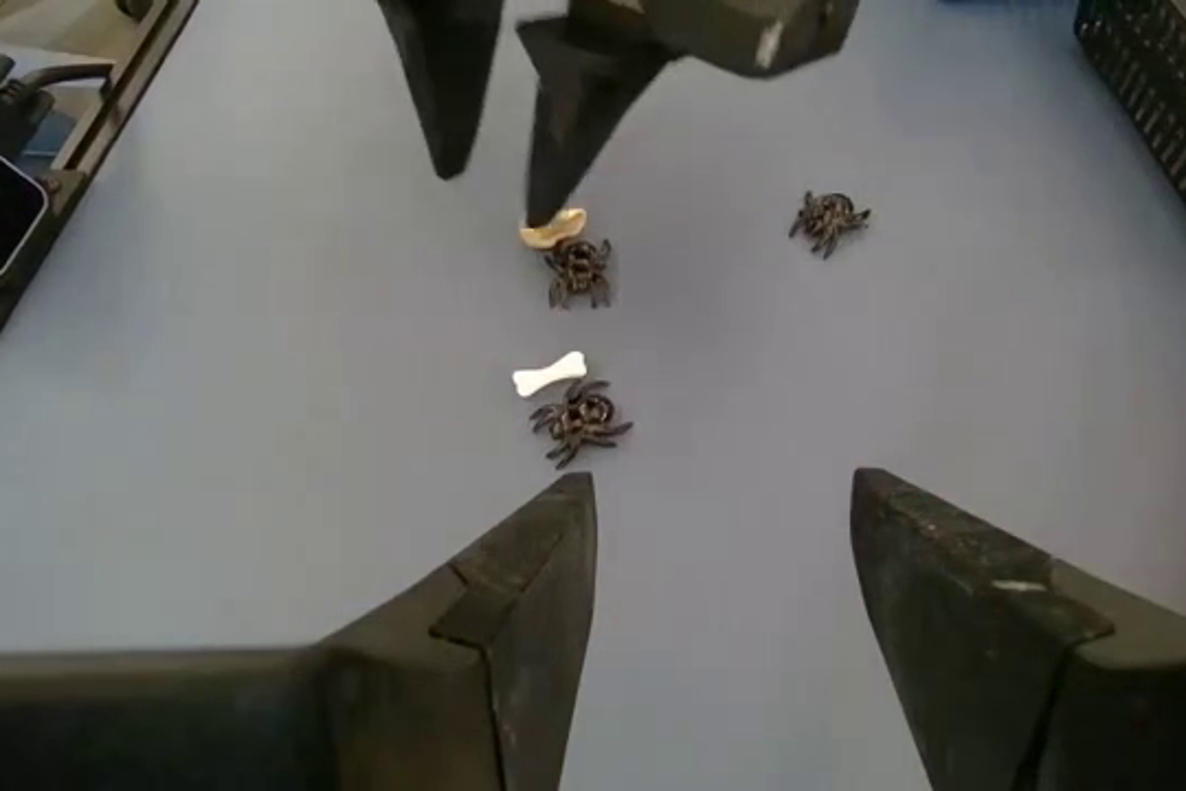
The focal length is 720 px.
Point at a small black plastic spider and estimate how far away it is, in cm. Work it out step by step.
Pixel: (829, 216)
Opposite edges: (812, 248), (844, 195)
Apparent span = sqrt((844 - 812)^2 + (248 - 195)^2) = 62 px
True span: about 2.5 cm
Distance = focal length * true span / apparent span = 720 * 2.5 / 62 = 29.0 cm
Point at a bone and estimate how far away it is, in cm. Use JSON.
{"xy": [532, 381], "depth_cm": 24.5}
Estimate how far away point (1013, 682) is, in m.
0.067
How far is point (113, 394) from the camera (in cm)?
25.5
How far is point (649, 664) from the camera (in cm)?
20.8
